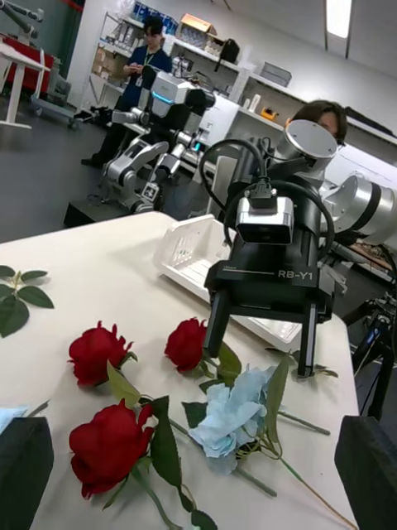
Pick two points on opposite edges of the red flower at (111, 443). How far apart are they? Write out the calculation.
True size ≈ 6.0 cm
Edge pixels: (93, 417), (130, 471)
Apparent size = √((130 − 93)² + (471 − 417)²) = 65 px
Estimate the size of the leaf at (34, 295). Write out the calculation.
True size ≈ 5.2 cm
Edge pixels: (19, 289), (52, 302)
Apparent size = √((52 − 19)² + (302 − 289)²) = 35 px
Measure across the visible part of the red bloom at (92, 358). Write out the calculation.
True size ≈ 6.5 cm
Edge pixels: (75, 374), (116, 337)
Apparent size = √((116 − 75)² + (374 − 337)²) = 55 px
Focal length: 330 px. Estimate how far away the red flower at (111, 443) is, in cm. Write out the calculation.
Depth = focal length × true size / apparent size = 330 × 6.0 / 65 = 30.5 cm
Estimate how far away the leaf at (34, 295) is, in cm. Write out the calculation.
Depth = focal length × true size / apparent size = 330 × 5.2 / 35 = 49.0 cm
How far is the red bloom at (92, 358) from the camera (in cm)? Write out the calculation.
Depth = focal length × true size / apparent size = 330 × 6.5 / 55 = 39.0 cm
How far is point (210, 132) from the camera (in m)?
2.924
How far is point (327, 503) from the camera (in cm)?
41.2
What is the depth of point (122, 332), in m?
0.529
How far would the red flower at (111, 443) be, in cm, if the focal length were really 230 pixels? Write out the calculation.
Depth = focal length × true size / apparent size = 230 × 6.0 / 65 = 21.2 cm
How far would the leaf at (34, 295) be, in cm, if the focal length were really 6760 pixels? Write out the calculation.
Depth = focal length × true size / apparent size = 6760 × 5.2 / 35 = 1004.3 cm
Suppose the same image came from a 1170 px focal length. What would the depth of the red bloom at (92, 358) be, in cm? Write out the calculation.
Depth = focal length × true size / apparent size = 1170 × 6.5 / 55 = 138.3 cm
